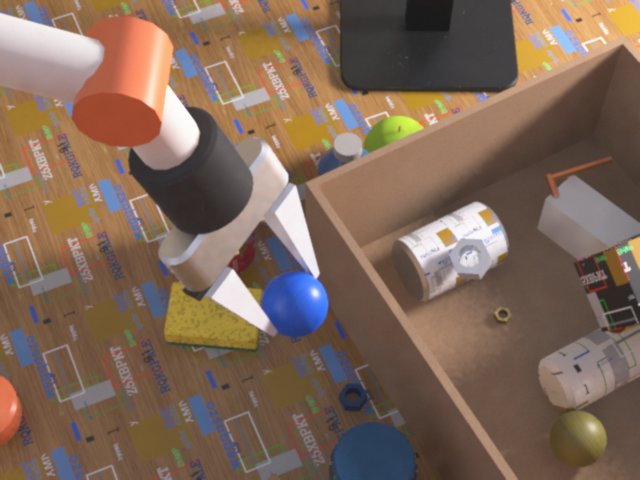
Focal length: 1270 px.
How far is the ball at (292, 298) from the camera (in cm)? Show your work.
True size ≈ 5.6 cm
Edge pixels: (277, 276), (314, 330)
Apparent size = √((314 - 277)² + (330 - 276)²) = 65 px
Distance from the camera = focal length · true size / apparent size = 1270 · 5.6 / 65 = 109.4 cm
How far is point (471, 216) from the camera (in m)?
1.381
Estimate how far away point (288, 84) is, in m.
1.571
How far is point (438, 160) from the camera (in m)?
1.378
